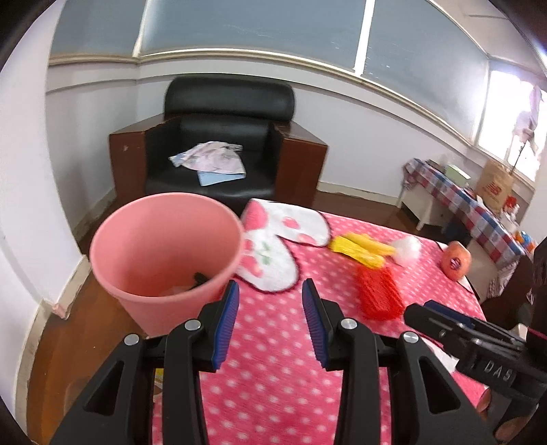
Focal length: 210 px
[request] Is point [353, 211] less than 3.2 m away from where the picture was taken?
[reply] yes
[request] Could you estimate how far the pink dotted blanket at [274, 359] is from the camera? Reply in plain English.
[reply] Depth: 0.188 m.
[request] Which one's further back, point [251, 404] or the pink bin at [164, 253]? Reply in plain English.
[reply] Probably the pink bin at [164, 253].
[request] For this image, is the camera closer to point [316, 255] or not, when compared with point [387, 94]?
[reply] yes
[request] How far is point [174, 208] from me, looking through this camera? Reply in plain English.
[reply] The depth is 0.344 m.
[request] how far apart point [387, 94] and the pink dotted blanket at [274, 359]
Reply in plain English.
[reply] Approximately 1.733 m.
